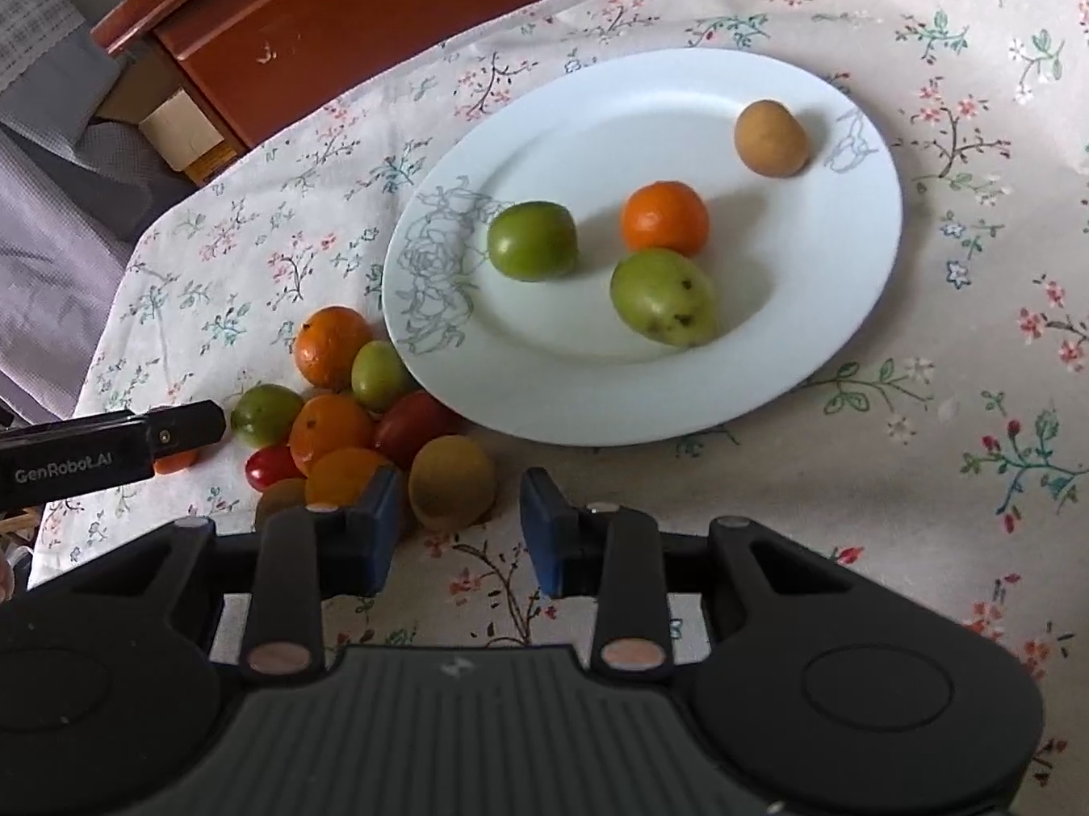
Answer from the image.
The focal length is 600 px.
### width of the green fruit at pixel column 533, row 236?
0.031 metres

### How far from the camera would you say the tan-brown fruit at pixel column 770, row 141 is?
0.183 metres

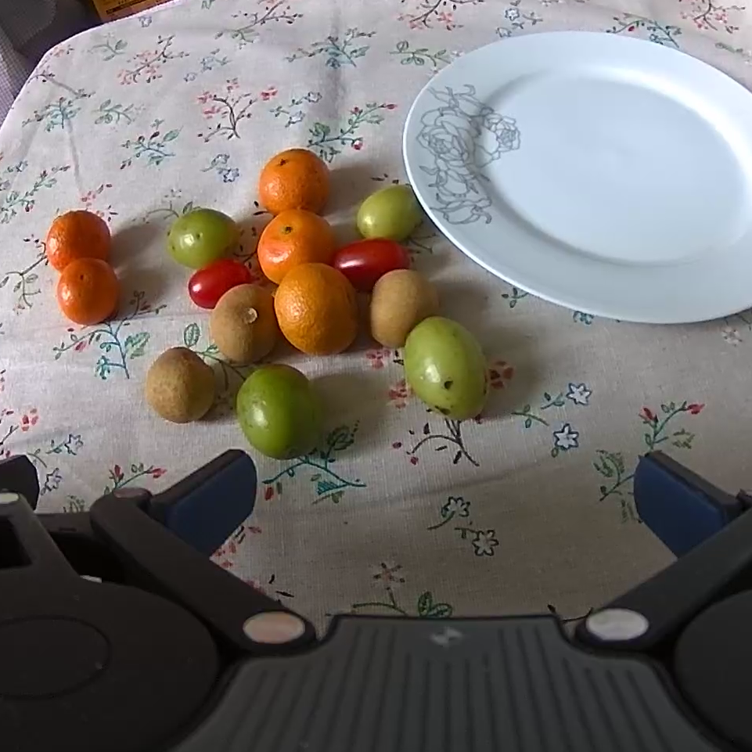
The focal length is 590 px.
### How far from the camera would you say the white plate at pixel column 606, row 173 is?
0.264 metres

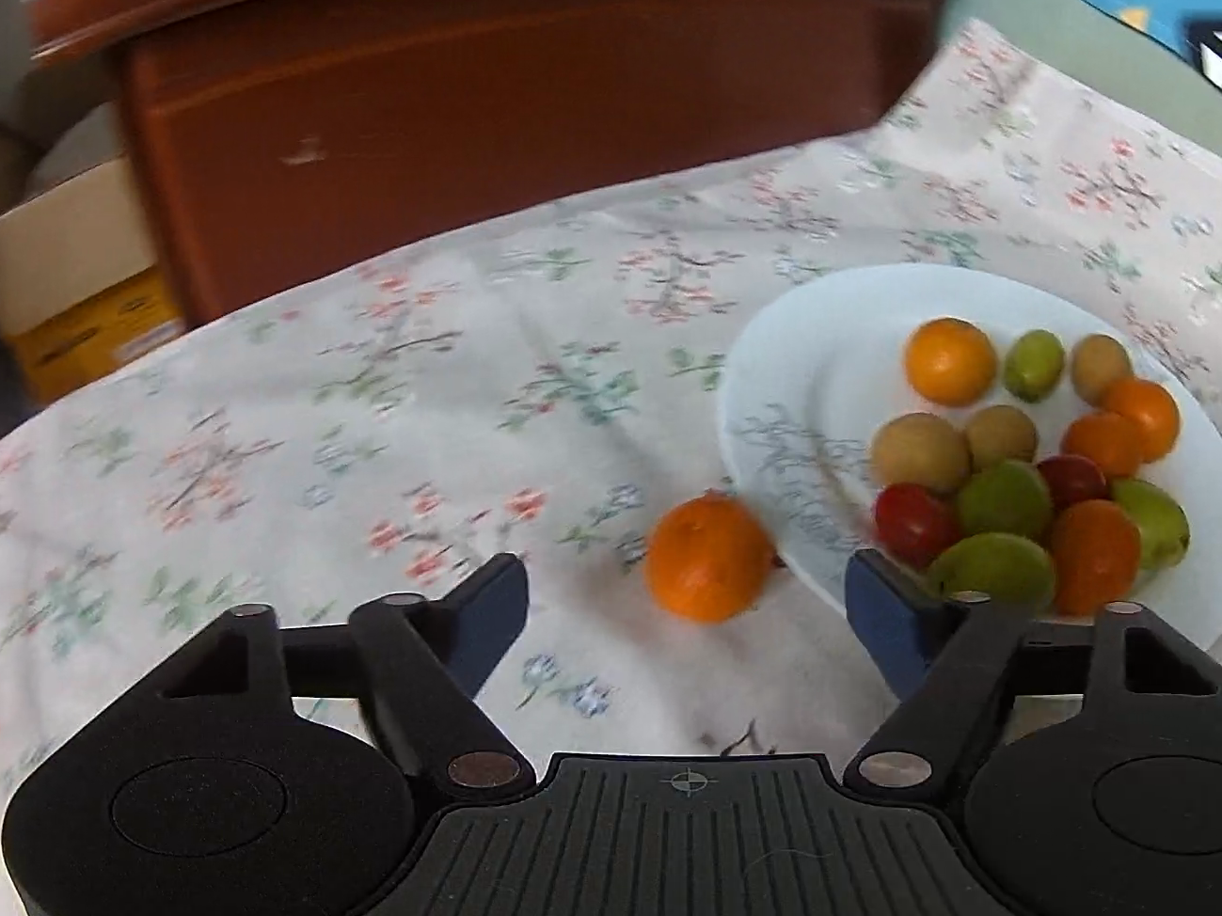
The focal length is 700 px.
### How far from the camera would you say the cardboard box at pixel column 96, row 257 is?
0.283 metres

